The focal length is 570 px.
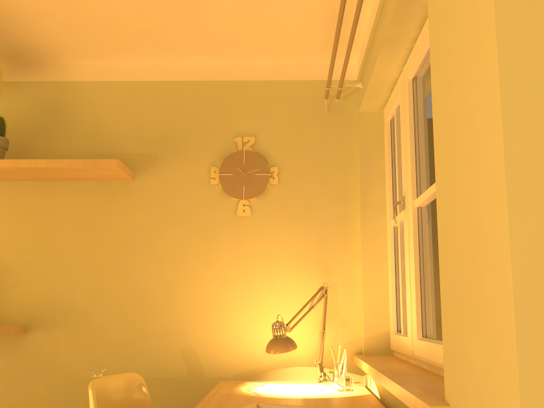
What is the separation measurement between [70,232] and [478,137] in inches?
95.2

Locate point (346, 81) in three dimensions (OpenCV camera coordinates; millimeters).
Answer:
(406, -672, 3137)

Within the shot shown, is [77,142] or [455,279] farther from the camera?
[77,142]

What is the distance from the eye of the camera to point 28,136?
3.13 meters

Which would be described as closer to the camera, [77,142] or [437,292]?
[437,292]

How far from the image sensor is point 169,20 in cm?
271

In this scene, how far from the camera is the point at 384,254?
2.90 metres

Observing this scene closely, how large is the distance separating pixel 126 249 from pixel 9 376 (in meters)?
0.86

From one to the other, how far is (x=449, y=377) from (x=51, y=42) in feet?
8.37

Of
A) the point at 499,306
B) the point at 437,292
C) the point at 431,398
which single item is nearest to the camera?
the point at 499,306

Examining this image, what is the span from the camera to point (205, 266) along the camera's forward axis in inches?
117

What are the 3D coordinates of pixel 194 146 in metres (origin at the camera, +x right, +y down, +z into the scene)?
(-0.42, -0.31, 3.09)

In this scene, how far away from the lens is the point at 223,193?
9.98ft

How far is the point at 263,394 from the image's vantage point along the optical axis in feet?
7.56

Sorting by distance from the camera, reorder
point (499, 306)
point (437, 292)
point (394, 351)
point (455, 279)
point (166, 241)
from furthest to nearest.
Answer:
point (166, 241)
point (394, 351)
point (437, 292)
point (455, 279)
point (499, 306)

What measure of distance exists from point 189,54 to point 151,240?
1.01 m

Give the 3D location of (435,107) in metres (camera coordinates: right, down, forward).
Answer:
(0.42, -0.25, 1.45)

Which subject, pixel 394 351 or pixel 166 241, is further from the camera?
pixel 166 241

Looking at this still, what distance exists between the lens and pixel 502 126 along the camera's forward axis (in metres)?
1.00

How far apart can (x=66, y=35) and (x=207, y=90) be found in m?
0.76

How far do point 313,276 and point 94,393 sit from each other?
47.8 inches

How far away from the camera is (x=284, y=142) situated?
308 cm

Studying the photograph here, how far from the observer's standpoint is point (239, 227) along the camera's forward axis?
300 centimetres
